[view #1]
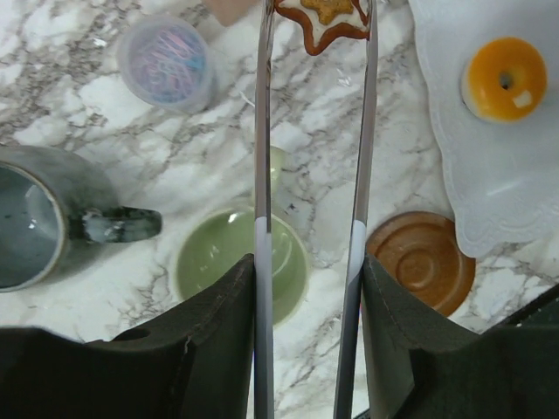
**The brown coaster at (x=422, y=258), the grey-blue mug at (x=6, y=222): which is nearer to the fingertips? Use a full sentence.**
Of the two candidates, the brown coaster at (x=422, y=258) and the grey-blue mug at (x=6, y=222), the one nearest the TCP is the brown coaster.

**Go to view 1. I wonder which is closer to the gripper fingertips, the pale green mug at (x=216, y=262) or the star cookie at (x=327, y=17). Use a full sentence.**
The fingertips lie closer to one of the pale green mug at (x=216, y=262) and the star cookie at (x=327, y=17): the star cookie.

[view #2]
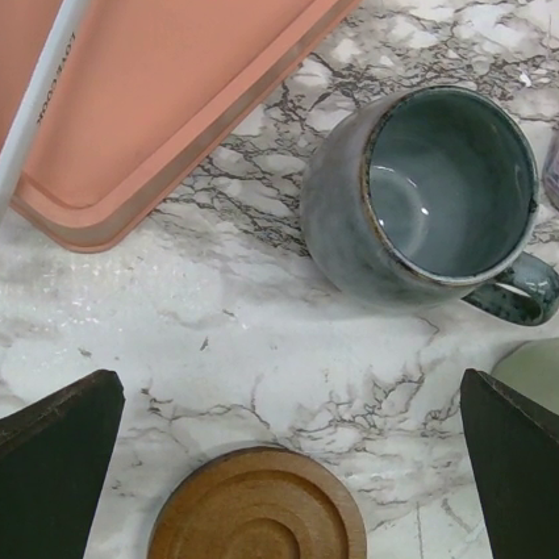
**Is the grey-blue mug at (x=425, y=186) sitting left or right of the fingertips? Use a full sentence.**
To bring the tool in line with the grey-blue mug at (x=425, y=186), nudge it right.

